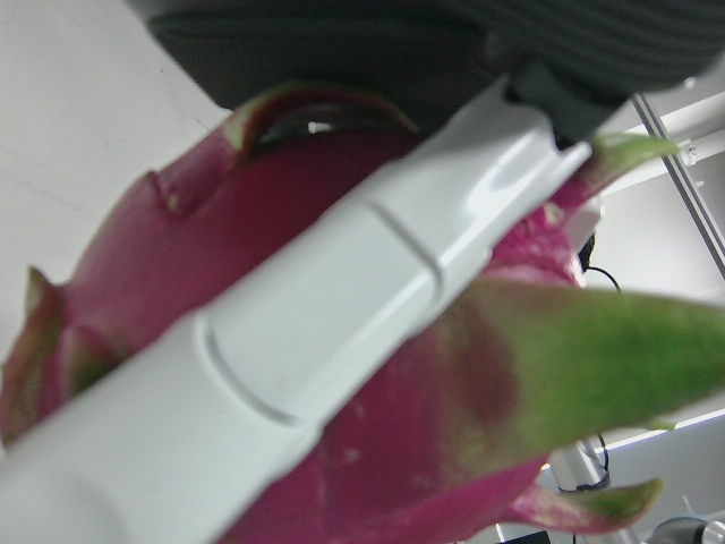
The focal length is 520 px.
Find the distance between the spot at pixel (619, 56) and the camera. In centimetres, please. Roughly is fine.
Roughly 7 cm.
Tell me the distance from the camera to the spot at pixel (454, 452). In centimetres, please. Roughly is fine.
Roughly 9 cm.
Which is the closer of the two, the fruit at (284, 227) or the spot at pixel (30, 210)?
The fruit at (284, 227).
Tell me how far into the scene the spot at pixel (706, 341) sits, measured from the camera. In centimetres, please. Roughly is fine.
Roughly 8 cm.
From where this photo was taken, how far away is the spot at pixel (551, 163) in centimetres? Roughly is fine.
Roughly 8 cm.
